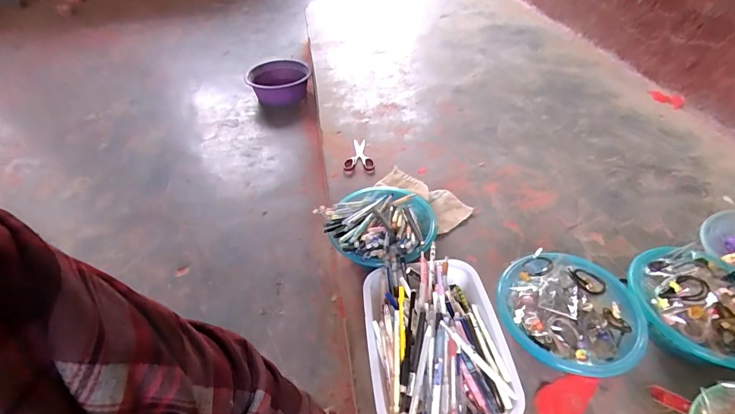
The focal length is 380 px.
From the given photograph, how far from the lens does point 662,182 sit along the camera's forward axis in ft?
3.159

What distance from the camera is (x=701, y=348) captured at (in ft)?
1.924

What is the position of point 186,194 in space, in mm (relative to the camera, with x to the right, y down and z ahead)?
(-653, -44, 1357)

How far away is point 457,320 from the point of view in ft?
1.901

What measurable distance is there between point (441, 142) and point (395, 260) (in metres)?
0.514

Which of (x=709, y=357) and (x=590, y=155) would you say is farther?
(x=590, y=155)

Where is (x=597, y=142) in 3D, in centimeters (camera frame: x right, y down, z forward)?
(65.4, -18.3, 106.6)

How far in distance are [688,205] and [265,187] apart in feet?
3.889

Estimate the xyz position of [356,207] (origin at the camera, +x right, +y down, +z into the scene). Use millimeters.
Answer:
(-24, 2, 814)

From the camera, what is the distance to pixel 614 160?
1009 millimetres

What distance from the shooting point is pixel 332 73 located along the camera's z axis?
58.09 inches

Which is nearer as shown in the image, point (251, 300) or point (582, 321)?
point (582, 321)

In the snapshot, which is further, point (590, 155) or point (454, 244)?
point (590, 155)

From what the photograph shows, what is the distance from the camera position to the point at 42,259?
16.5 centimetres

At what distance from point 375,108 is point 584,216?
27.81 inches

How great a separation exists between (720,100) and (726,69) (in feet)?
0.307

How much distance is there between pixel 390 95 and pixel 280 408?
3.649 ft

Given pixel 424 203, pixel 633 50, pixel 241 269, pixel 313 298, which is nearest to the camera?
pixel 424 203

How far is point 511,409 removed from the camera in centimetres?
52.5

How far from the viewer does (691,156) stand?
105.6cm

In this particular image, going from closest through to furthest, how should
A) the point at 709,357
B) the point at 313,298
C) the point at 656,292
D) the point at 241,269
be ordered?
the point at 709,357 < the point at 656,292 < the point at 313,298 < the point at 241,269

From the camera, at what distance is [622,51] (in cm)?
145.7

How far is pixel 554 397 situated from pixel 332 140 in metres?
0.893
